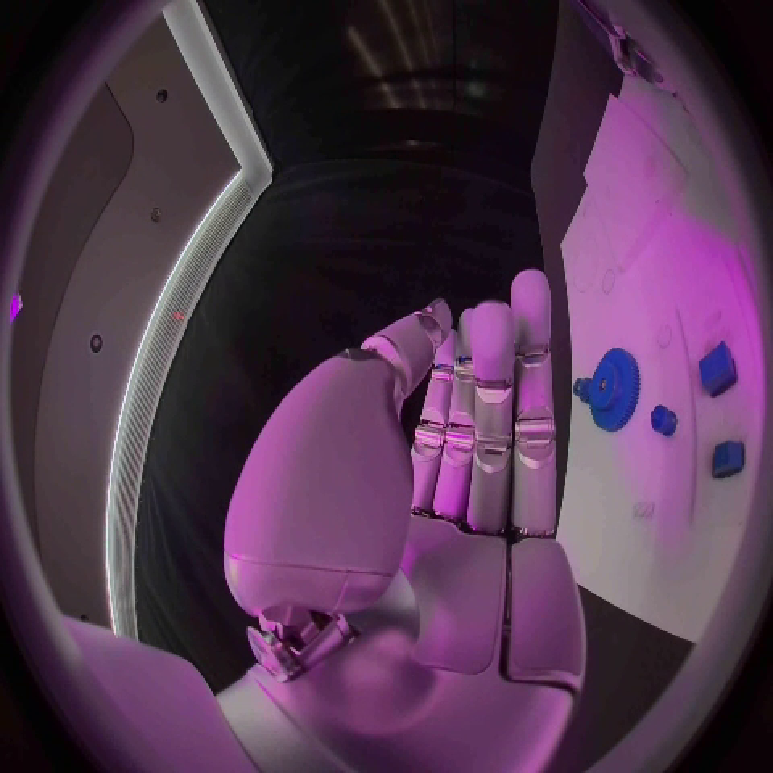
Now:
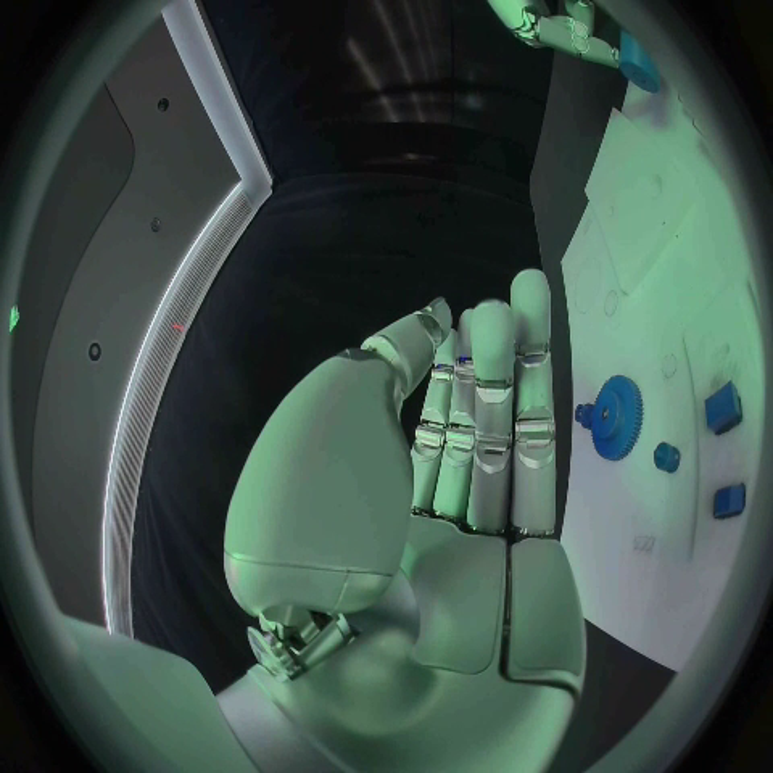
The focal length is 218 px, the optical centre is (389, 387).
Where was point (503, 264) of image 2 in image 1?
[504, 249]
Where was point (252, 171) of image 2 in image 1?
[252, 159]
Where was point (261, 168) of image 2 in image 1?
[261, 156]
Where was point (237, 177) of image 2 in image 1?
[237, 166]
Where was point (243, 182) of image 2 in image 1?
[244, 171]
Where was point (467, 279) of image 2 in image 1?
[469, 264]
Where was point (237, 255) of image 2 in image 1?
[238, 243]
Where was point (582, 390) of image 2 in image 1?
[580, 364]
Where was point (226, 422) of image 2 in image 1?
[229, 409]
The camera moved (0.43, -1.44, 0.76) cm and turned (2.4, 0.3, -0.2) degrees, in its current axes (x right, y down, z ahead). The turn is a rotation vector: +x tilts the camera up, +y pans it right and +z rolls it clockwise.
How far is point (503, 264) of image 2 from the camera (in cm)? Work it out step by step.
In image 1: (504, 249)
Lens distortion: too large to triangulate
Depth ≈ 67.2 cm
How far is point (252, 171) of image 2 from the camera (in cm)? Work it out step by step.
In image 1: (252, 159)
Lens distortion: too large to triangulate
Depth ≈ 108.5 cm
